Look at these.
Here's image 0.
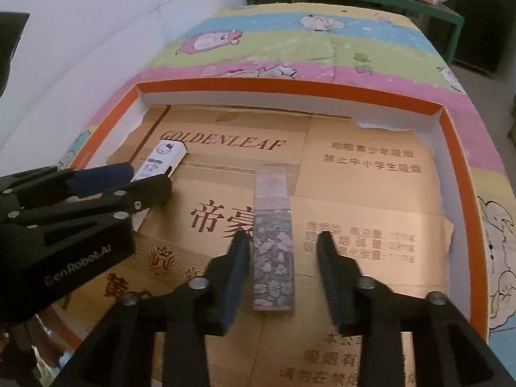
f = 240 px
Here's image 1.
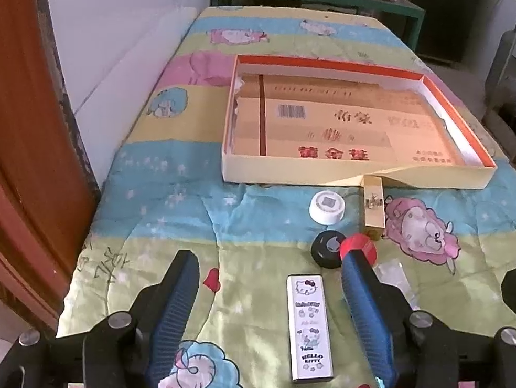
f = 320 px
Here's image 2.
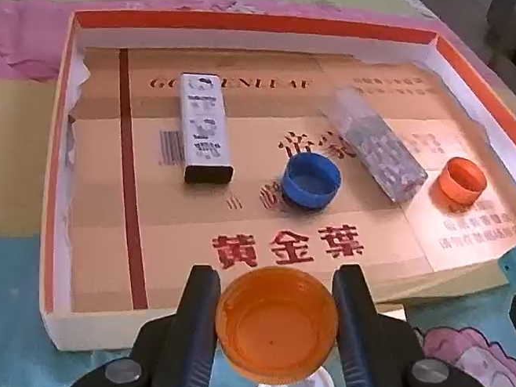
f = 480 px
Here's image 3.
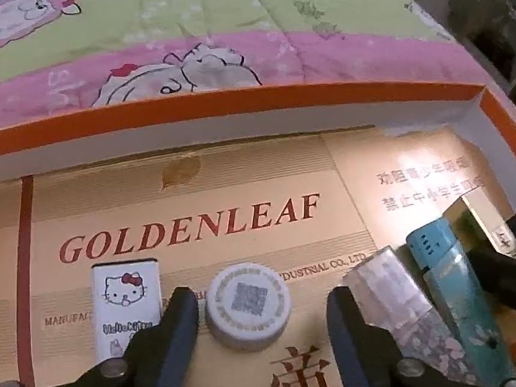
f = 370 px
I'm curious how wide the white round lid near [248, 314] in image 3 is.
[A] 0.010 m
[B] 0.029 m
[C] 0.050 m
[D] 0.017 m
B
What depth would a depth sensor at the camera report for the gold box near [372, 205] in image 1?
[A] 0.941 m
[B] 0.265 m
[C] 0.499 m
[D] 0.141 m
B
